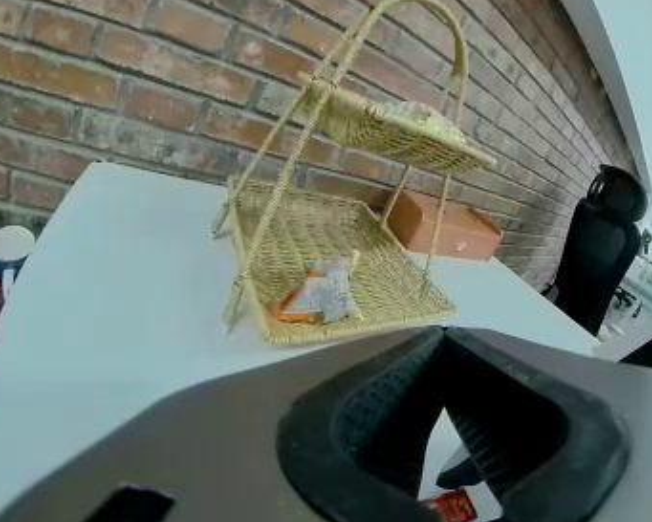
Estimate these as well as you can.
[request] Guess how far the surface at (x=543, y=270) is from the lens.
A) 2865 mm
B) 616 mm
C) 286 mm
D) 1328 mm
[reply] D) 1328 mm
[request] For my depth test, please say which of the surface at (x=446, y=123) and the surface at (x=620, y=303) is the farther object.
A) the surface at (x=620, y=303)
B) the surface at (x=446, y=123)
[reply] A) the surface at (x=620, y=303)
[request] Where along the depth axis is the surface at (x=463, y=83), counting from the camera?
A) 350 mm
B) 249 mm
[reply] B) 249 mm
